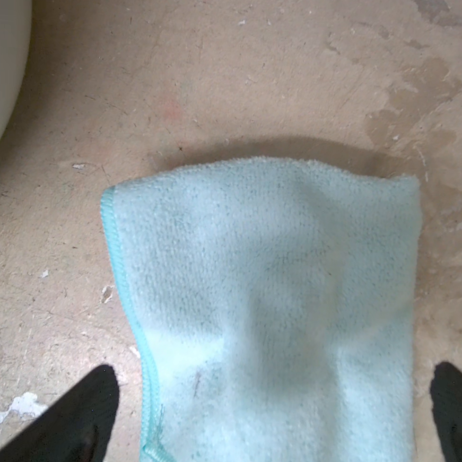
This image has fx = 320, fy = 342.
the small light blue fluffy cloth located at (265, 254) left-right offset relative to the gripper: 0.4 cm to the left.
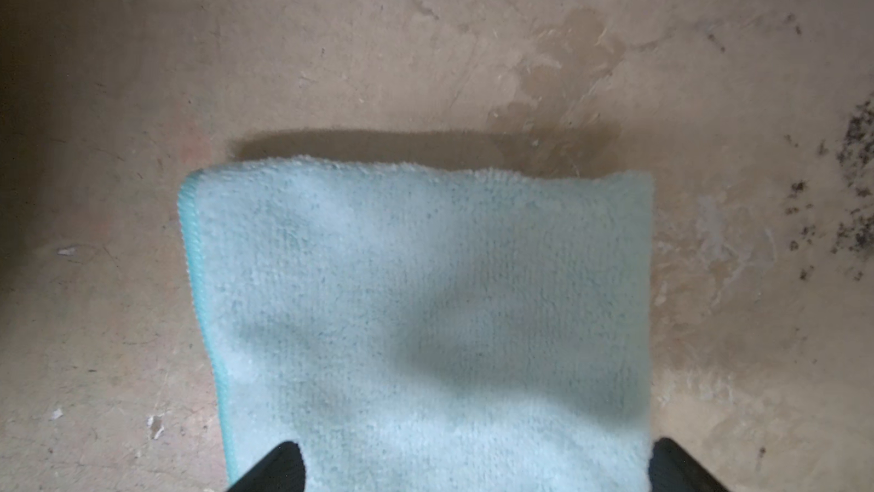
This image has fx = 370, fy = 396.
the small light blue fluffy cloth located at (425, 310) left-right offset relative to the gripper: 1.7 cm to the left.
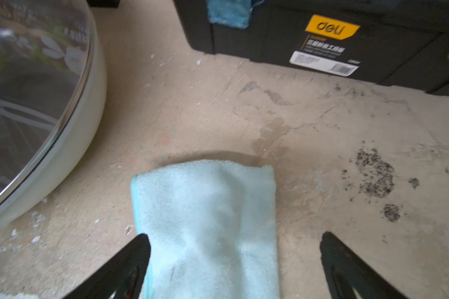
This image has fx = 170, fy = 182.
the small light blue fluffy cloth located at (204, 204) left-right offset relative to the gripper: 3.0 cm to the left.
